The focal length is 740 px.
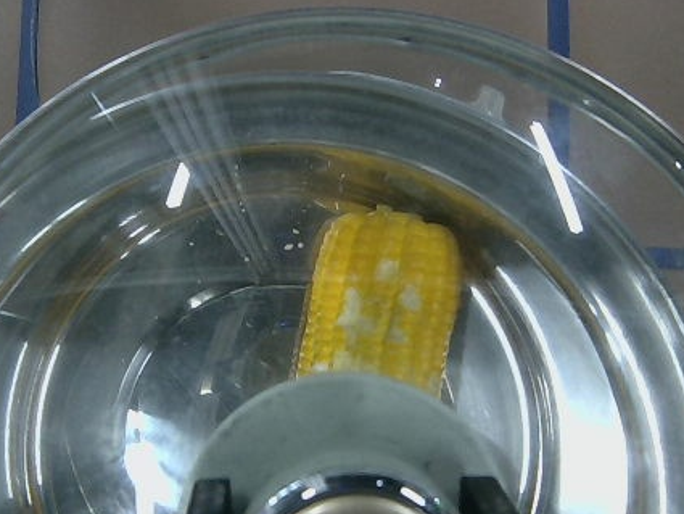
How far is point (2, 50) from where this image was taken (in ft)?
1.063

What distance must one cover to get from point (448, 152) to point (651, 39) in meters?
0.192

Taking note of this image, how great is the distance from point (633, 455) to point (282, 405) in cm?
12.5

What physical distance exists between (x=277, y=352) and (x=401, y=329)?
67 millimetres

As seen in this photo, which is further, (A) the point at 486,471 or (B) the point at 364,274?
(B) the point at 364,274

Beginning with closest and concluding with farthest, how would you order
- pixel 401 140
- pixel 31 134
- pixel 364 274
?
1. pixel 31 134
2. pixel 401 140
3. pixel 364 274

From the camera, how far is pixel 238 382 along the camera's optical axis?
0.925ft

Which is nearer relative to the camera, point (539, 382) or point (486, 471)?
point (486, 471)

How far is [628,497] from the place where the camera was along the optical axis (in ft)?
0.751

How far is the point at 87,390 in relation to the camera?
0.818 feet

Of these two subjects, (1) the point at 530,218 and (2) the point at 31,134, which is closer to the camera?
(2) the point at 31,134

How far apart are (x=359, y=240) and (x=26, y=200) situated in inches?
4.07

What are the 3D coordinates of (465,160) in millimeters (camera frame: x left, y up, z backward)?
(-35, 27, -212)

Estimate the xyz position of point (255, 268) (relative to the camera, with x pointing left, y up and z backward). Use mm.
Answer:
(33, -4, -280)

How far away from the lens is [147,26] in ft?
1.082

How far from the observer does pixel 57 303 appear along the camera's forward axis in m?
0.215

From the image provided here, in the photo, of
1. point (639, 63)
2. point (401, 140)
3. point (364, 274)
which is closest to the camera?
point (401, 140)

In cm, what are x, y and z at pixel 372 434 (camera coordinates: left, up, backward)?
(-0.6, -3.5, -14.9)

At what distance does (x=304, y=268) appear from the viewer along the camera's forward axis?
281 millimetres

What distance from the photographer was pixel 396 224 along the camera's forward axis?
24.1 centimetres

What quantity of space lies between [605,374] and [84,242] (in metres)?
0.159

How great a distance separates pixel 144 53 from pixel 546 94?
0.103 m

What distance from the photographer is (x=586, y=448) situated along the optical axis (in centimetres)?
24.3
